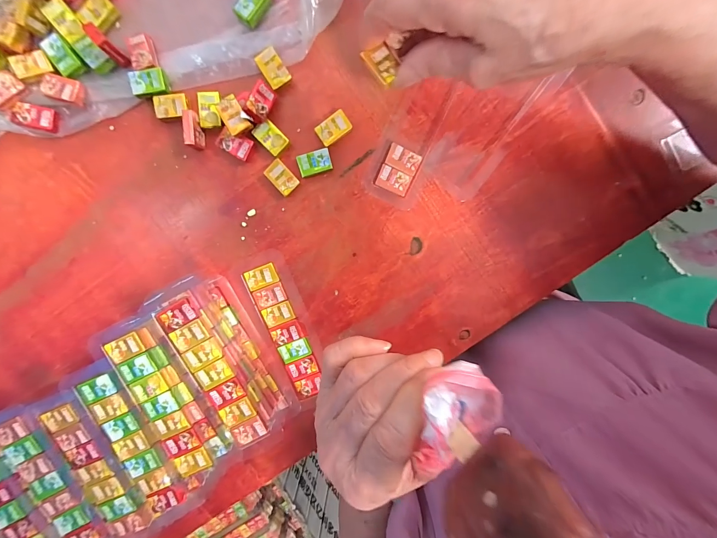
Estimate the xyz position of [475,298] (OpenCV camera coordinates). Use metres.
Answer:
(0.100, 0.026, 0.261)

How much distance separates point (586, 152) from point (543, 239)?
0.243ft

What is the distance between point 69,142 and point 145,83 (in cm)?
8.6

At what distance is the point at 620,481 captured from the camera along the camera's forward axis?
168 mm

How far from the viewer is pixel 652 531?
146 mm

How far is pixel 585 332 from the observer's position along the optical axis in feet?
0.786

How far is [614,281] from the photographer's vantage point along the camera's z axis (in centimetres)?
98.8

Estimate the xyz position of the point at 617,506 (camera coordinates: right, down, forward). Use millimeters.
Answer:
(137, 125, 162)

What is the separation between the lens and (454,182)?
0.249 metres

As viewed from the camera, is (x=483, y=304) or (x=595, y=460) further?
(x=483, y=304)

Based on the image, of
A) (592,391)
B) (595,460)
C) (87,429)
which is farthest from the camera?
(87,429)

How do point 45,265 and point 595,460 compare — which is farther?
point 45,265

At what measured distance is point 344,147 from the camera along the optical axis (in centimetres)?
24.6

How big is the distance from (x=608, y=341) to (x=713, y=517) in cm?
10.7

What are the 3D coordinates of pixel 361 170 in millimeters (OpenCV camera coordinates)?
(3, -79, 248)

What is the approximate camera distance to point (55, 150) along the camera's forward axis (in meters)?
0.252

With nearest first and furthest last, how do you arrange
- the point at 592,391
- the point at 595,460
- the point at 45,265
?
the point at 595,460 → the point at 592,391 → the point at 45,265

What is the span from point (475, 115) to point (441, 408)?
219 mm

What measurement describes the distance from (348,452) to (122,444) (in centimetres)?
19.9

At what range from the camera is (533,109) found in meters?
0.238

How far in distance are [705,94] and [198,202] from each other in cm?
32.0

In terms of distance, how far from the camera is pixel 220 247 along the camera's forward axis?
25.8 centimetres
